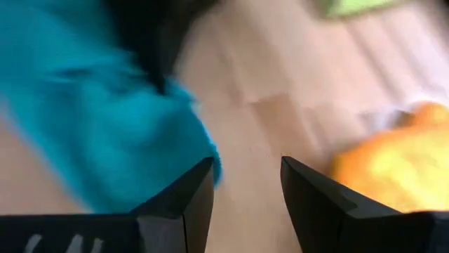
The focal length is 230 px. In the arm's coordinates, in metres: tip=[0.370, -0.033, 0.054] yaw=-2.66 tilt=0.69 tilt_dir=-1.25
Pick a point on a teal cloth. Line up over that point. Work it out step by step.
Teal cloth: pixel (105, 126)
Where the gripper would land: (232, 179)
Gap right in the image ≈ -0.093 m
Gap up in the image ≈ 0.034 m
Image right, in the arm's axes = (cos(yaw), sin(yaw)) = (cos(-2.66), sin(-2.66)) = (-0.886, -0.463)
Image up, in the arm's axes = (-sin(yaw), cos(yaw)) = (0.463, -0.886)
Move = gap right × image right + gap up × image up = -0.093 × (-0.886, -0.463) + 0.034 × (0.463, -0.886) = (0.098, 0.013) m
Goal = tip + move = (0.370, -0.033) + (0.098, 0.013) = (0.468, -0.020) m
Length of the move = √(0.098² + 0.013²) = 0.099 m
Already lined up (within 0.02 m)? 0.099 ≥ 0.02, so no
